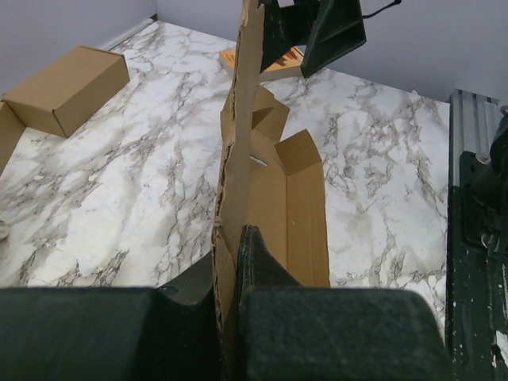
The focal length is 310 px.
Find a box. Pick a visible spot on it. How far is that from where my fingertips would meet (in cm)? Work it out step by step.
Where the fingertips would meet: pixel (241, 233), depth ≈ 14.9 cm
Box: pixel (55, 101), depth ≈ 46.2 cm
Ahead = object depth − fingertip depth = 46.2 − 14.9 = 31.3 cm
Right of the fingertips ≈ -29.5 cm
Down from the fingertips ≈ -15.9 cm
Distance = √(ahead² + right² + down²) = √(31.3² + (-29.5)² + (-15.9)²) = 45.9 cm
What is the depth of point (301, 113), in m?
0.577
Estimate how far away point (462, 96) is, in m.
0.659
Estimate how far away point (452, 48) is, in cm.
61.3
